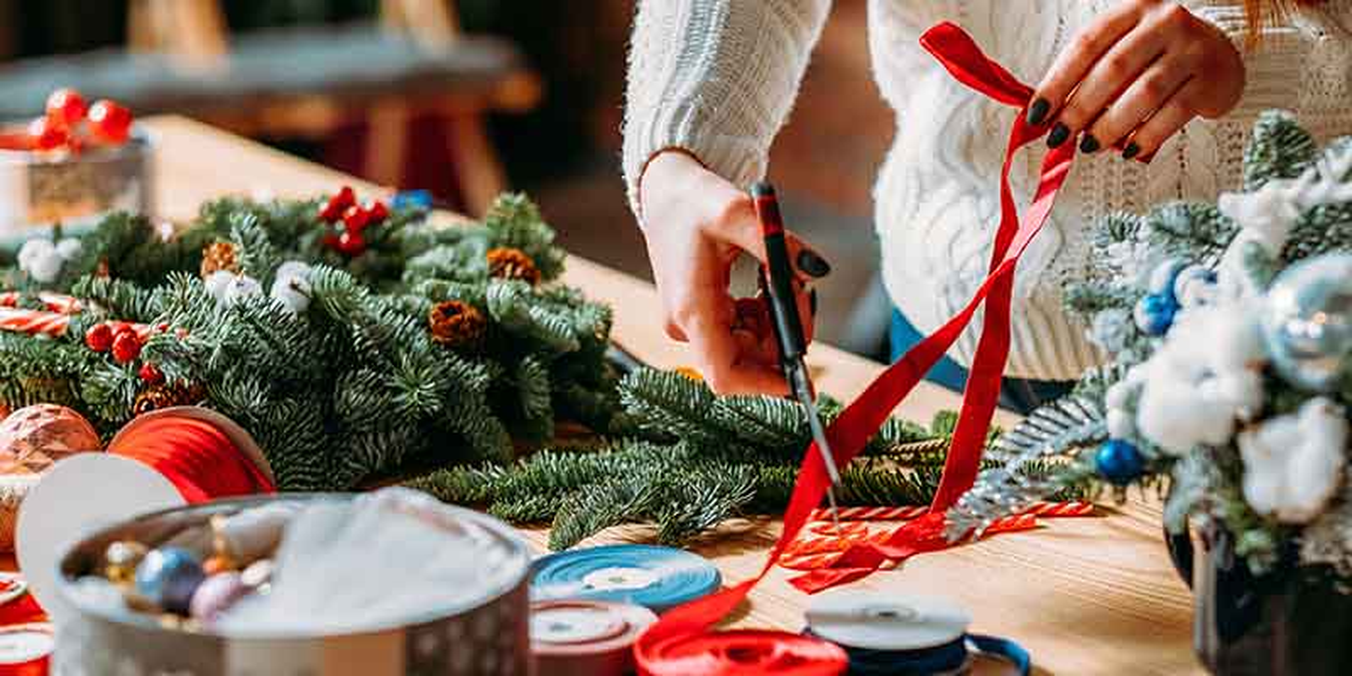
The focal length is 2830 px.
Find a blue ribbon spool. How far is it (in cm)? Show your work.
Location: (624, 575)
Edges: (531, 575), (722, 578)
Size in pixels = sqrt((722 - 531)**2 + (578 - 575)**2) = 191 px
Real size ~ 9.6 cm
Depth = focal length * real size / size in pixels = 2830 * 9.6 / 191 = 142.2 cm
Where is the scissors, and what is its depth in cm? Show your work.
Location: (791, 327)
Edges: (757, 185), (839, 533)
Size in pixels = sqrt((839 - 757)**2 + (533 - 185)**2) = 358 px
Real size ~ 18.1 cm
Depth = focal length * real size / size in pixels = 2830 * 18.1 / 358 = 143.1 cm
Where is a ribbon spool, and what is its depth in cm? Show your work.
Location: (134, 484)
Edges: (16, 541), (245, 433)
Size in pixels = sqrt((245 - 16)**2 + (541 - 433)**2) = 253 px
Real size ~ 12.3 cm
Depth = focal length * real size / size in pixels = 2830 * 12.3 / 253 = 137.6 cm
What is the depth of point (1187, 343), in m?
1.203
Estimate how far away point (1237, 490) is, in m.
1.216
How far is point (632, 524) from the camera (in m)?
1.558
